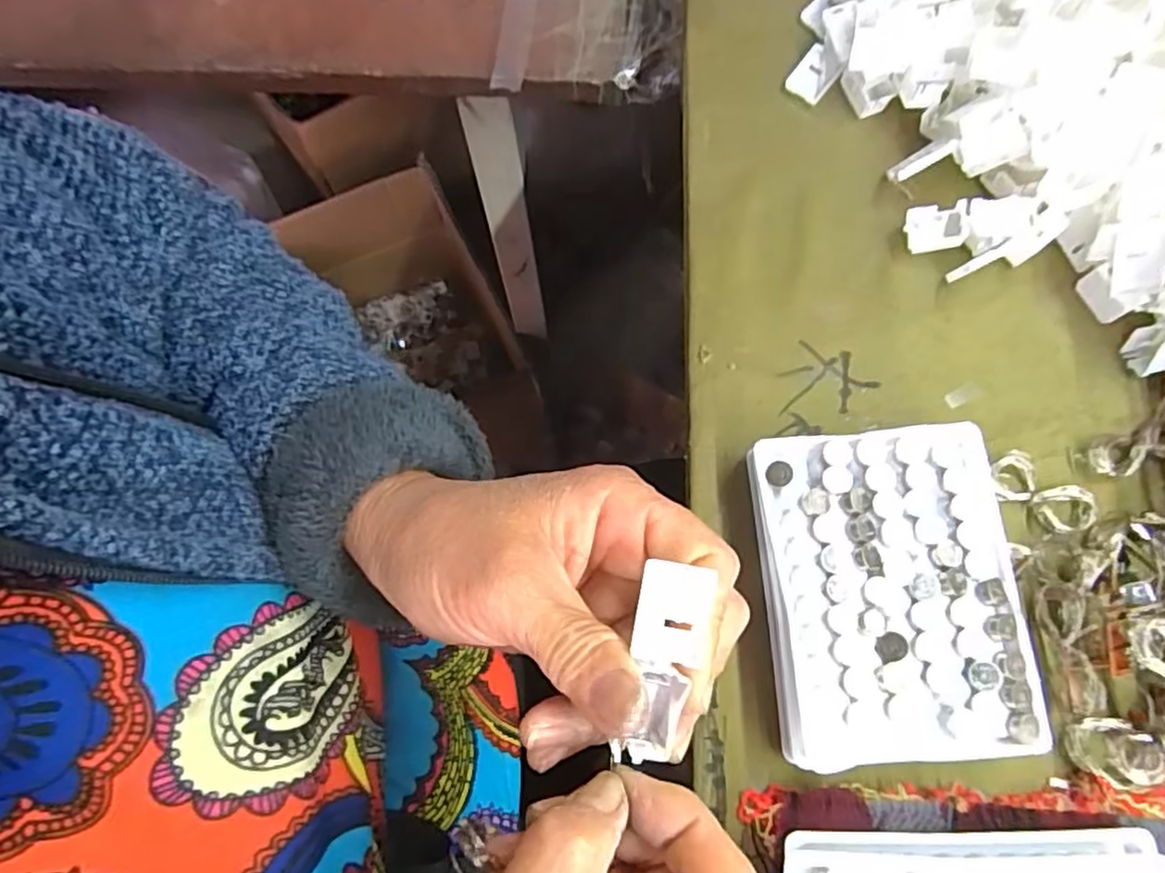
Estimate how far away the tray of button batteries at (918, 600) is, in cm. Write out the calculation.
Edges: (882, 428), (920, 763)
True size ~ 13.5 cm
Size in the image = sqrt((920 - 882)**2 + (763 - 428)**2) = 337 px
Focal length ~ 680 px
Depth = focal length * true size / size in the image = 680 * 13.5 / 337 = 27.2 cm
